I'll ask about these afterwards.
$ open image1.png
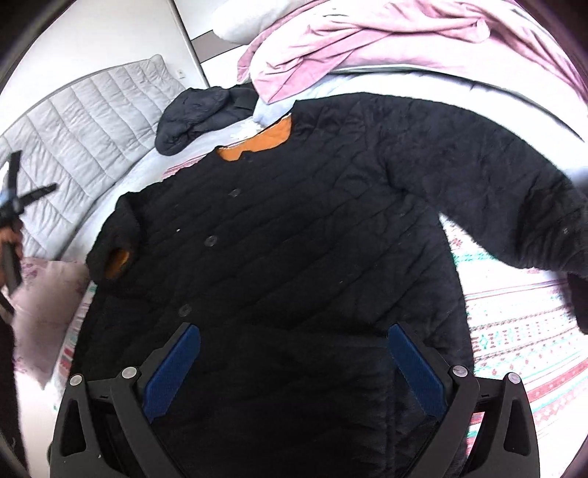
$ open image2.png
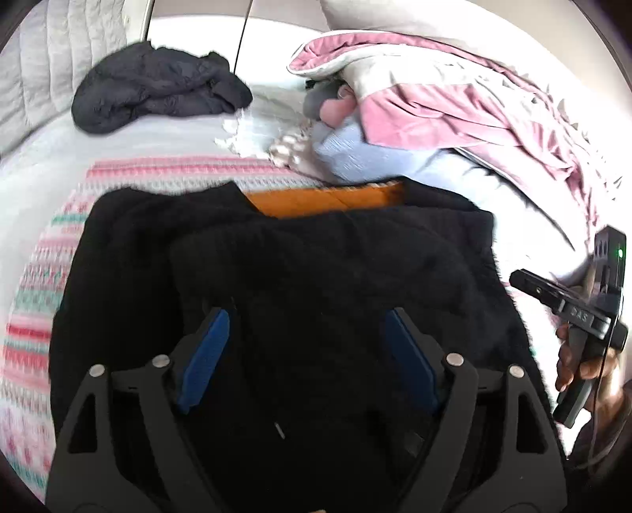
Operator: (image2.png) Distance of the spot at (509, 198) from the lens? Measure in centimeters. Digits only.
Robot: 36.1
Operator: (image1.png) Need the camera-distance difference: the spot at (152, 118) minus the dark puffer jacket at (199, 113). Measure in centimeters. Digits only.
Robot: 23.5
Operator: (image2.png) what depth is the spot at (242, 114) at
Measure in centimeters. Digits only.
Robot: 55.8
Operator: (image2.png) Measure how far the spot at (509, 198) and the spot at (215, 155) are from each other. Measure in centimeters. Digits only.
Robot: 57.8
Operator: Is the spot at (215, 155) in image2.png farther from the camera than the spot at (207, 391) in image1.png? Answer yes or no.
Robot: yes
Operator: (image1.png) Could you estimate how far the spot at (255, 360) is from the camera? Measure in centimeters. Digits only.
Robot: 16.6
